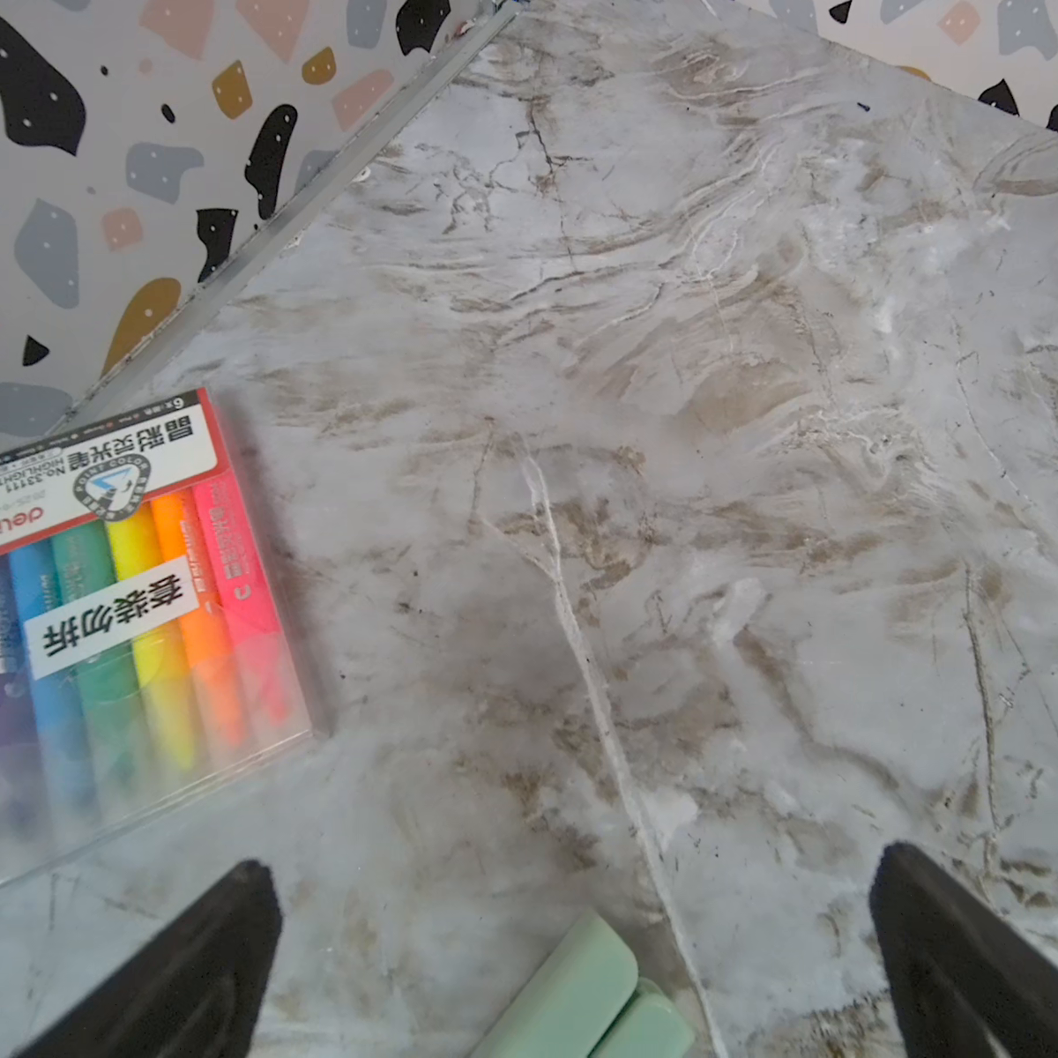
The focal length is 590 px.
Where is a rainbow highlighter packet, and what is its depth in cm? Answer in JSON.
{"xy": [129, 692], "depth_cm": 18.7}
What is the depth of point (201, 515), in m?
0.21
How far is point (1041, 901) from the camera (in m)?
0.19
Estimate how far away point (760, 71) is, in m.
0.35
